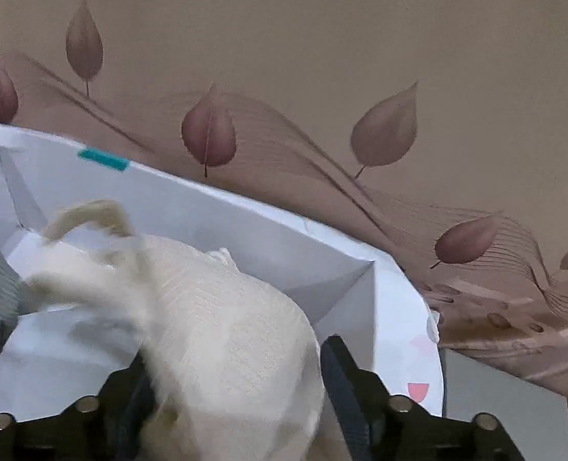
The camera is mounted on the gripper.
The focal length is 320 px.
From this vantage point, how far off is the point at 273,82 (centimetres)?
Roughly 24.0 centimetres.
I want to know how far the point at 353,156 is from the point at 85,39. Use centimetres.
Roughly 27.9 centimetres.
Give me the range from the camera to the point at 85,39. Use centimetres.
Roughly 21.9 centimetres.
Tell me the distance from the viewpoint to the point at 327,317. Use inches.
Roughly 8.8 inches.
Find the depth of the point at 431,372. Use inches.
Roughly 11.2 inches.
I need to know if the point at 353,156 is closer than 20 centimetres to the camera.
No.
